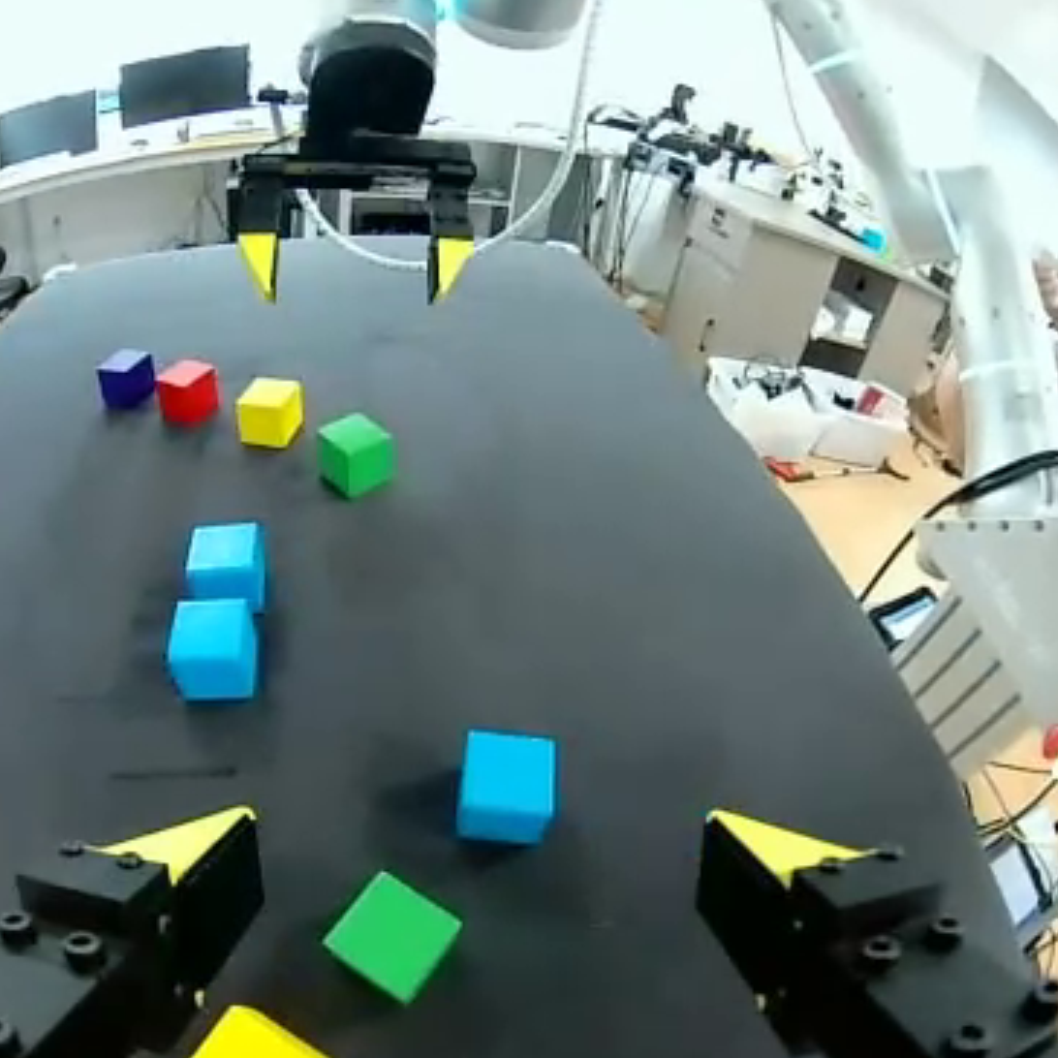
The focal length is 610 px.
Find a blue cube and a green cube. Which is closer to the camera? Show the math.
Blue cube: at (504, 800), depth ≈ 19.4 cm
Green cube: at (396, 934), depth ≈ 16.1 cm
Compare the depths: 16.1 < 19.4
Closer to the camera: green cube
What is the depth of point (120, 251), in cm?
238.5
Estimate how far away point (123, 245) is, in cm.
236.5
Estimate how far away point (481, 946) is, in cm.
18.6
